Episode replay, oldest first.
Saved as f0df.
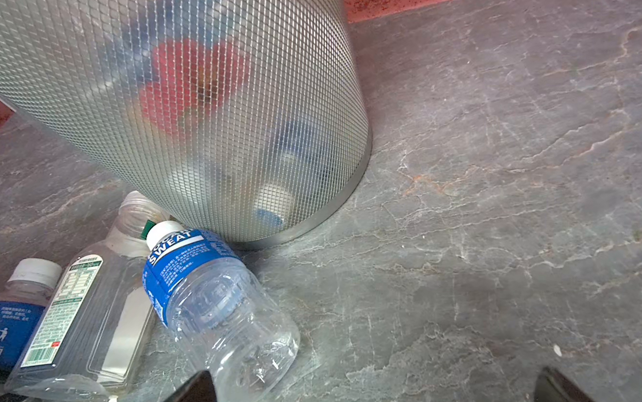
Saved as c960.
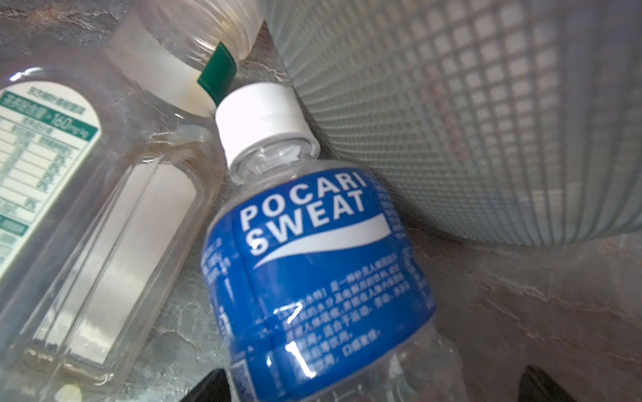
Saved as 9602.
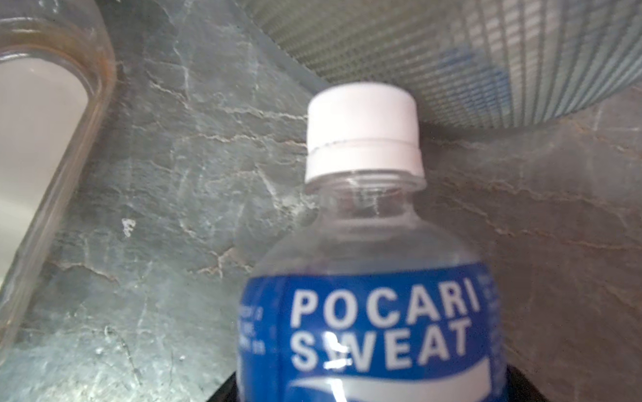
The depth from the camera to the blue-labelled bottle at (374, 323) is 6 cm.
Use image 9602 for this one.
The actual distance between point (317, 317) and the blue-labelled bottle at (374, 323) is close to 1 cm.
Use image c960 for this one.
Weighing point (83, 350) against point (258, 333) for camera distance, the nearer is point (258, 333).
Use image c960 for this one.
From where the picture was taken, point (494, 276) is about 14 cm away.
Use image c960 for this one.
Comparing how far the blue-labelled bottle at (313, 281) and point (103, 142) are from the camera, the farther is point (103, 142).
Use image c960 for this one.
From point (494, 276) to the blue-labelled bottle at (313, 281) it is 10 cm.
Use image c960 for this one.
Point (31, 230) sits 9 cm from the camera.
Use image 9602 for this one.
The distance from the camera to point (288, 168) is 12 cm.
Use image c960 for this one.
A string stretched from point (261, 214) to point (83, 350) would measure 11 cm.
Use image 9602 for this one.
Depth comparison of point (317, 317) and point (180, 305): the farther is point (180, 305).
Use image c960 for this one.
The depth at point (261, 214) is 9 cm.
